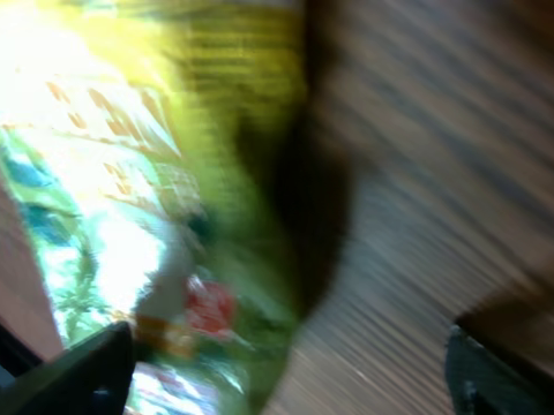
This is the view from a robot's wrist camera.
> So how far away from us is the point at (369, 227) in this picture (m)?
0.09 m
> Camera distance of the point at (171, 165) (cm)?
7 cm
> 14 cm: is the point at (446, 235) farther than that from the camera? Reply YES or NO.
NO
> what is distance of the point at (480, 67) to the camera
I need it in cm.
6 cm
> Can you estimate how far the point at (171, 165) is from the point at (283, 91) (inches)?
1 in
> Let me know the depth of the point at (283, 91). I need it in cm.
7 cm
